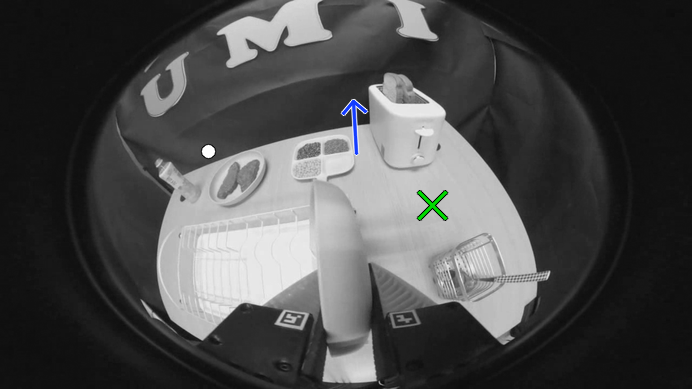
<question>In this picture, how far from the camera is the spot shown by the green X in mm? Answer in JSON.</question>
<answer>{"answer_mm": 340}</answer>
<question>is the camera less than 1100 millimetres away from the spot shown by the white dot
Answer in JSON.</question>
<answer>{"answer": true}</answer>
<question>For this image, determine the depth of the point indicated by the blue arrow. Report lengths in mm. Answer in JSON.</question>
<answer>{"answer_mm": 514}</answer>
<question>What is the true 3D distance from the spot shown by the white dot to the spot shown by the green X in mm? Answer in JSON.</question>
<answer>{"answer_mm": 832}</answer>
